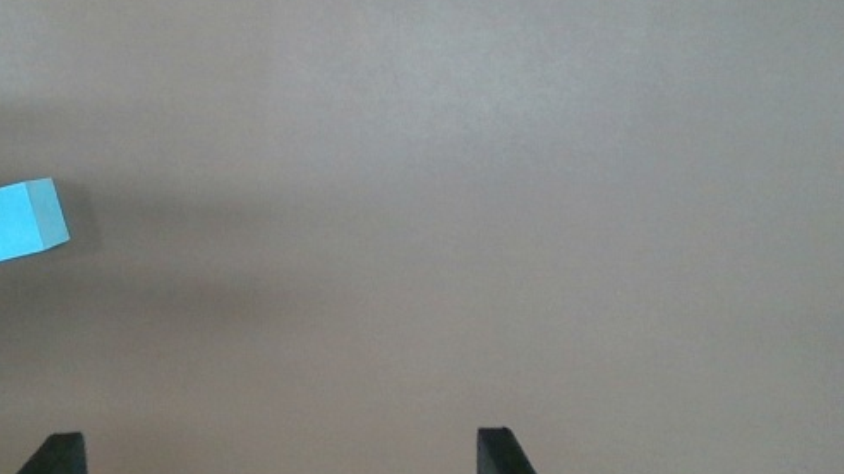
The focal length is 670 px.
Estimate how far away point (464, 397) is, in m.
0.639
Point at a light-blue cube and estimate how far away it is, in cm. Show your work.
Location: (18, 220)
Opposite edges: (6, 185), (23, 255)
Size in the image = sqrt((23 - 6)^2 + (255 - 185)^2) = 72 px
Actual size ≈ 6.2 cm
Distance from the camera = focal length * actual size / size in the image = 670 * 6.2 / 72 = 57.7 cm
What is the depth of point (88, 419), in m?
0.652
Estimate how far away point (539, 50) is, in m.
0.599
